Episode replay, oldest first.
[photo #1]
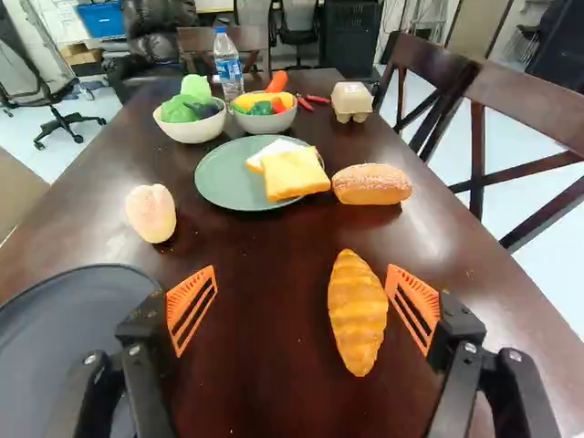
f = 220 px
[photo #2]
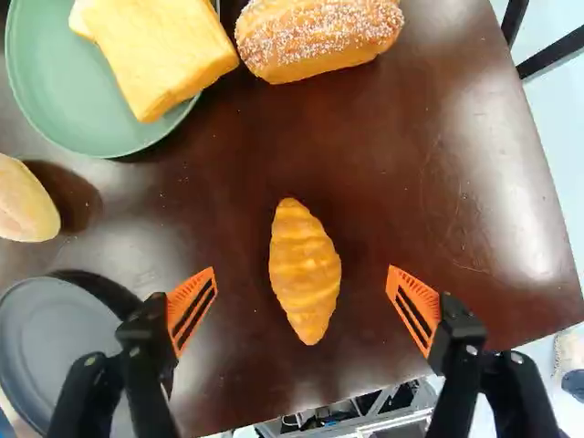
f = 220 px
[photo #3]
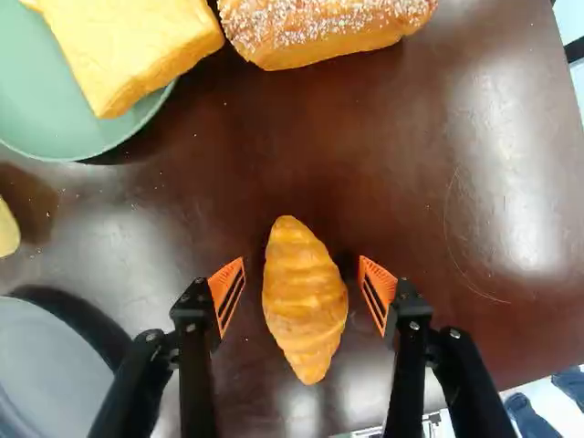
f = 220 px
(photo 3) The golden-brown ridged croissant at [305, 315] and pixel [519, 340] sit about 0.202m from each other.
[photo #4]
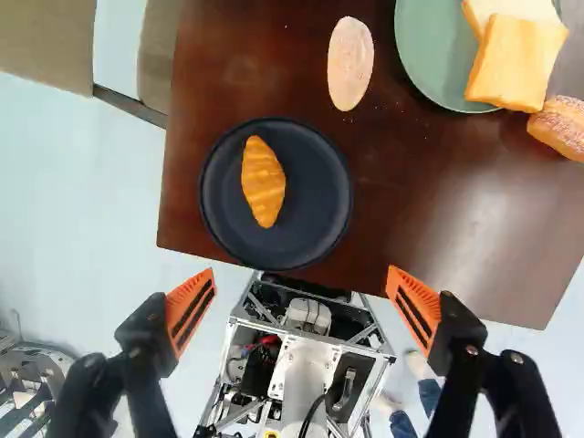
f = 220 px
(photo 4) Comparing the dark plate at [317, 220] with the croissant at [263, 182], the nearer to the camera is the croissant.
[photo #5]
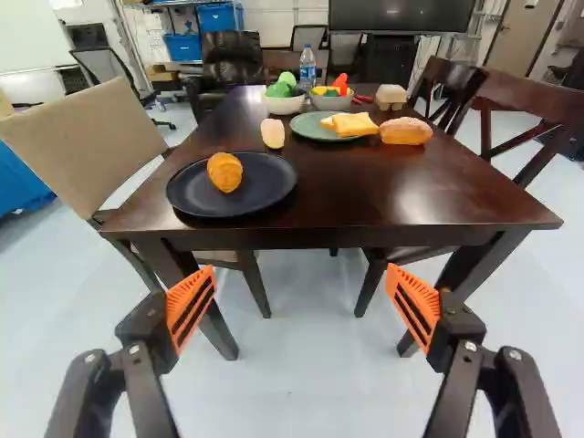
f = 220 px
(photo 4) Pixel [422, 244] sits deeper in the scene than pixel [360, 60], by 0.112m.
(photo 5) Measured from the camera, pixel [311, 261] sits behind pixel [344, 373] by 0.362m.
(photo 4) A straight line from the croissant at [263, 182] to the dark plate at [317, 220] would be 0.116m long.
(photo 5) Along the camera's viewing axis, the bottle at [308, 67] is 0.775m out.
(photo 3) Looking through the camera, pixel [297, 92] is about 0.170m away.
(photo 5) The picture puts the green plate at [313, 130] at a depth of 0.655m.
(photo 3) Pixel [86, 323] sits 0.223m from the camera.
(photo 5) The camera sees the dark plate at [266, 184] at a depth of 0.433m.
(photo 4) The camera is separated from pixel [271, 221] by 0.358m.
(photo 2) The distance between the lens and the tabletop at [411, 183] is 0.213m.
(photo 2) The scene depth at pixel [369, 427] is 0.463m.
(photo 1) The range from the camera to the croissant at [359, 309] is 0.222m.
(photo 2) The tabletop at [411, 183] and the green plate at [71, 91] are 0.370m apart.
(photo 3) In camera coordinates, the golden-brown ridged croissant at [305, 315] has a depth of 0.155m.
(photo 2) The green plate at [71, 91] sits 0.224m from the camera.
